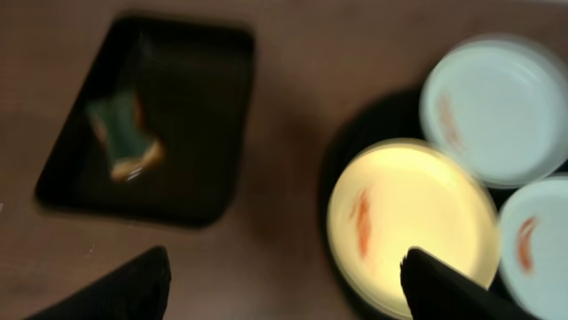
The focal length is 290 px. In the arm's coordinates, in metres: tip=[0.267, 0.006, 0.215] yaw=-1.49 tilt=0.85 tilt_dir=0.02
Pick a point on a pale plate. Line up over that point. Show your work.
Pale plate: pixel (493, 99)
Where the gripper would land: (270, 274)
Error right in the picture ≈ 0.283 m
Error up in the picture ≈ 0.212 m
Picture right, in the arm's axes = (cos(yaw), sin(yaw)) = (cos(-1.49), sin(-1.49)) = (0.081, -0.997)
Picture up, in the arm's axes = (-sin(yaw), cos(yaw)) = (0.997, 0.081)
Move = error right * picture right + error up * picture up = 0.283 * (0.081, -0.997) + 0.212 * (0.997, 0.081) = (0.234, -0.265) m
Goal = tip + move = (0.267, 0.006) + (0.234, -0.265) = (0.501, -0.259) m
Distance to move = sqrt(0.234^2 + (-0.265)^2) = 0.354 m
Lined up already (within 0.02 m)? 0.354 >= 0.02, so no
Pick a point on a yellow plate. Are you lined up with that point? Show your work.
Yellow plate: pixel (409, 203)
Where the gripper would land: (270, 274)
Error right in the picture ≈ 0.159 m
Error up in the picture ≈ 0.078 m
Picture right, in the arm's axes = (cos(yaw), sin(yaw)) = (cos(-1.49), sin(-1.49)) = (0.081, -0.997)
Picture up, in the arm's axes = (-sin(yaw), cos(yaw)) = (0.997, 0.081)
Move = error right * picture right + error up * picture up = 0.159 * (0.081, -0.997) + 0.078 * (0.997, 0.081) = (0.091, -0.152) m
Goal = tip + move = (0.267, 0.006) + (0.091, -0.152) = (0.358, -0.146) m
Distance to move = sqrt(0.091^2 + (-0.152)^2) = 0.177 m
Lined up (within 0.02 m)? 0.177 >= 0.02, so no
